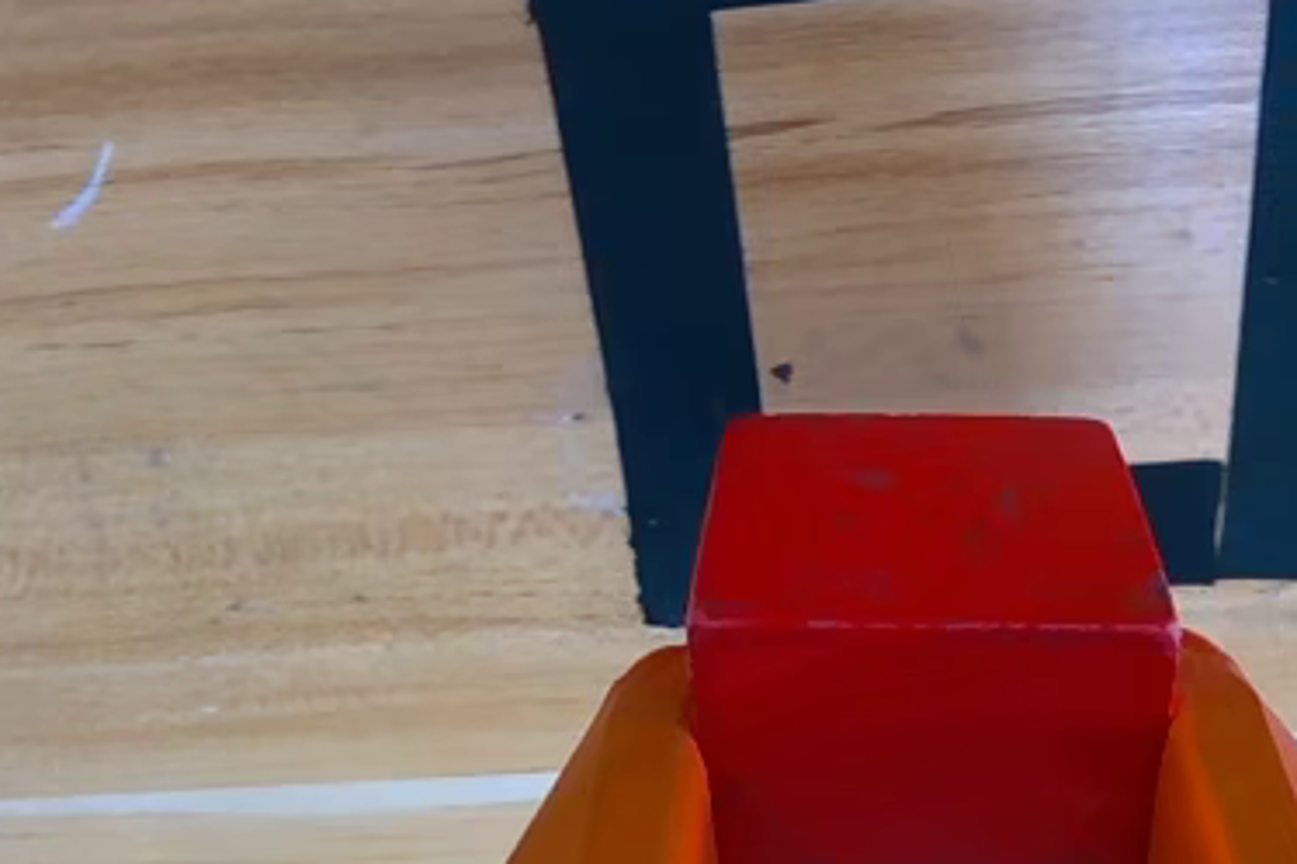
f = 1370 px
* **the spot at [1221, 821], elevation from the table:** 8.8 cm
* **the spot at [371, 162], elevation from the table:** 0.0 cm
